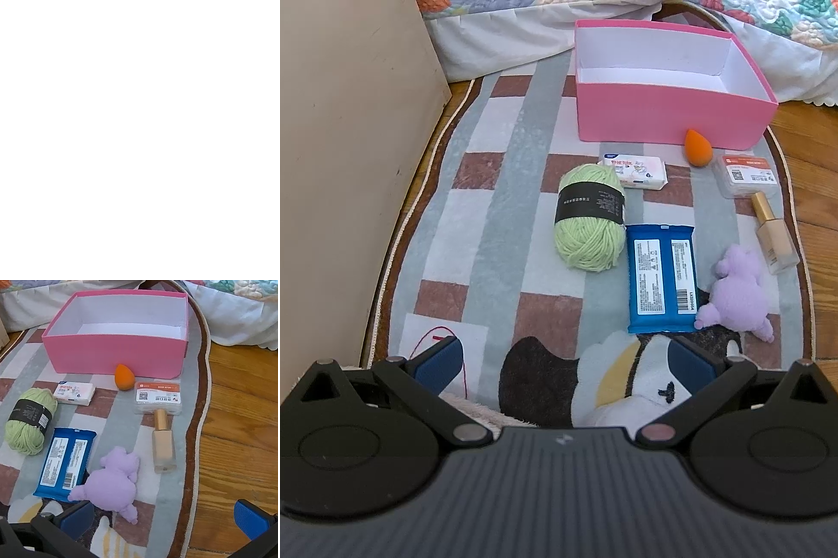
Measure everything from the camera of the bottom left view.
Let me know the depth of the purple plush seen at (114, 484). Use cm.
32.4 cm
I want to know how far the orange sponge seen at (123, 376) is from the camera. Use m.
0.392 m
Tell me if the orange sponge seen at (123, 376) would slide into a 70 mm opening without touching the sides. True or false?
true
